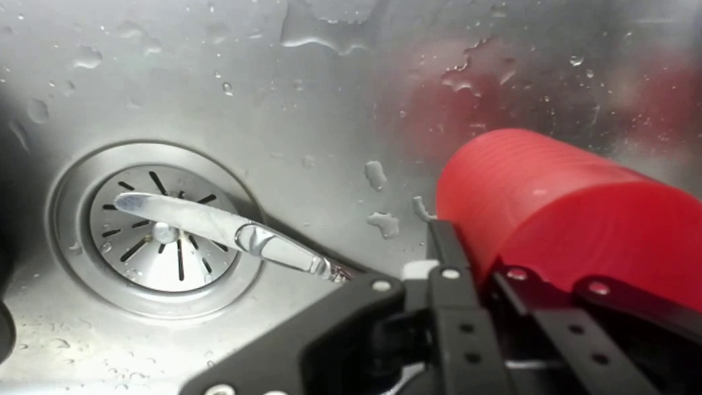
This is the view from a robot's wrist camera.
Would you say the point at (353,213) lies more than 5 inches from where the camera is? True or false?
true
Please tell me the depth of the sink drain near (162,266) as seen from the camera. Answer in a sentence.
It's about 11.4 inches away.
For this image, determine the depth of the knife near (209,222). Answer in a sentence.
It's roughly 10.4 inches from the lens.
distance from camera to the red cup near (545,186)? Tell me briefly.
Maybe 5.7 inches.
How far does the point at (452,318) sit from the knife near (209,222)? Tell me briefly.
Around 7.5 inches, point to point.
For this image, determine the depth of the point at (481,335). Answer in a sentence.
I'd estimate 3.7 inches.
How much more remote from the camera is the point at (116,365) than the point at (630,21)? Tell me briefly.
Around 3.8 inches deeper.
